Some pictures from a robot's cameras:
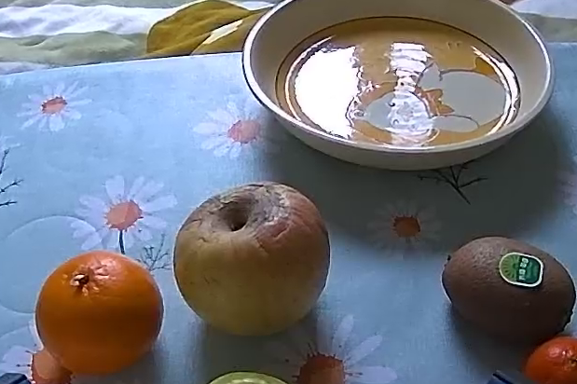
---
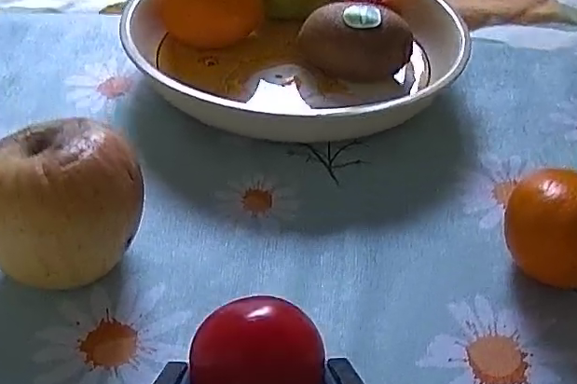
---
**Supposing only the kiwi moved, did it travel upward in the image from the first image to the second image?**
yes

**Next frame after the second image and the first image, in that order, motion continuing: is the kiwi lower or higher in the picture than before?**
lower

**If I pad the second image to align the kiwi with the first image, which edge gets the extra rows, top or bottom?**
top

